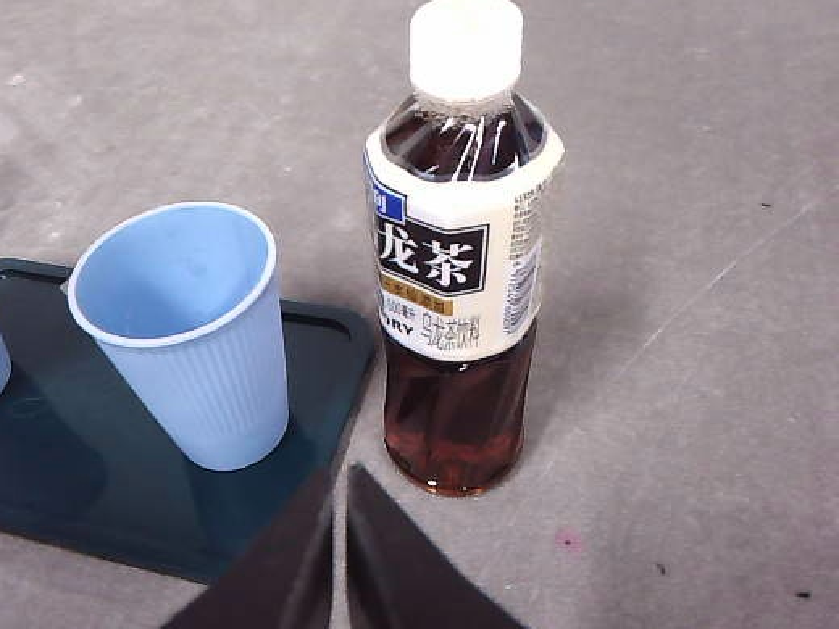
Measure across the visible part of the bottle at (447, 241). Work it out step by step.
Physical span ~ 5.2 cm
Edges: (375, 231), (539, 254)
Span in pixels = sqrt((539 - 375)**2 + (254 - 231)**2) = 166 px
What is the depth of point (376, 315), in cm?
40.5
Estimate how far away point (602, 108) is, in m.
0.513
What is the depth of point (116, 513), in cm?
33.4
